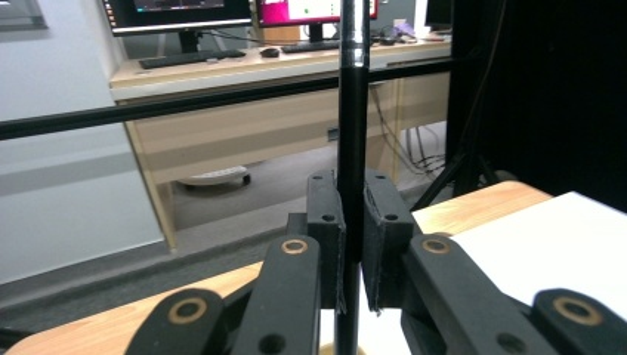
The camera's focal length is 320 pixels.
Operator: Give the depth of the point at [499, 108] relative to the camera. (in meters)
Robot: 1.348 meters
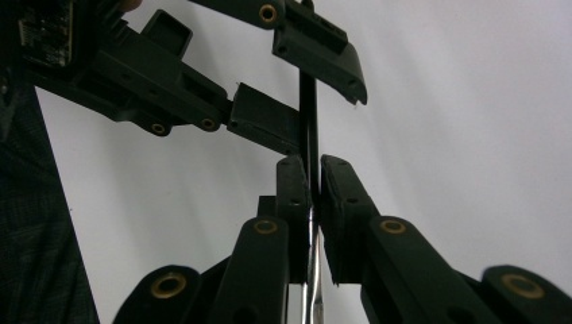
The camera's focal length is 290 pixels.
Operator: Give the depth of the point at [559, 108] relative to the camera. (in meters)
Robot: 0.190 meters
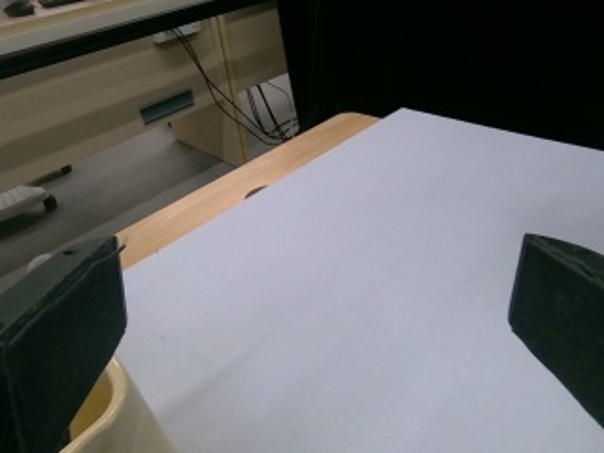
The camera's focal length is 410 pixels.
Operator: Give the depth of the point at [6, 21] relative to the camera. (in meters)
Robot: 1.066 meters
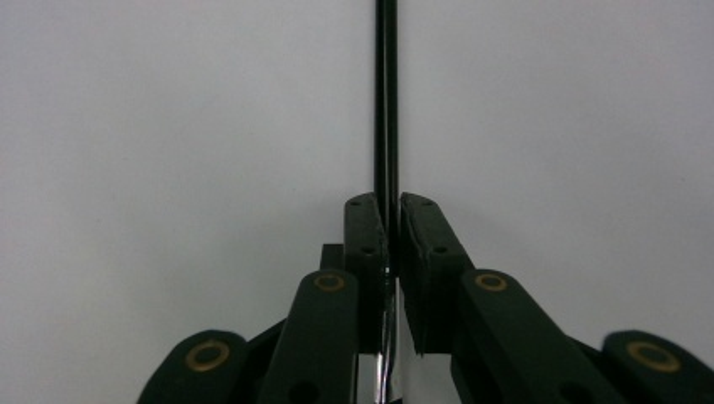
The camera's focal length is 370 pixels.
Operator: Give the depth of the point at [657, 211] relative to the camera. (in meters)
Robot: 0.114 meters
